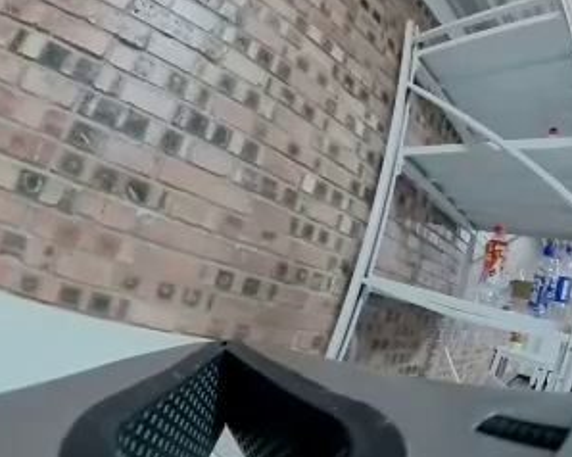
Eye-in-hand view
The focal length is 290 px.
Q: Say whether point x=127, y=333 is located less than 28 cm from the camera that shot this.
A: No.
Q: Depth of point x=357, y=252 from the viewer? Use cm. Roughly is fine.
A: Roughly 96 cm.
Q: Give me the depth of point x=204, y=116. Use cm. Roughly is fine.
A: Roughly 59 cm.
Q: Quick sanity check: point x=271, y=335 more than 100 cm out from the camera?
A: No.
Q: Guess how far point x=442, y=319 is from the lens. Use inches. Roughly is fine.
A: Roughly 62 in.
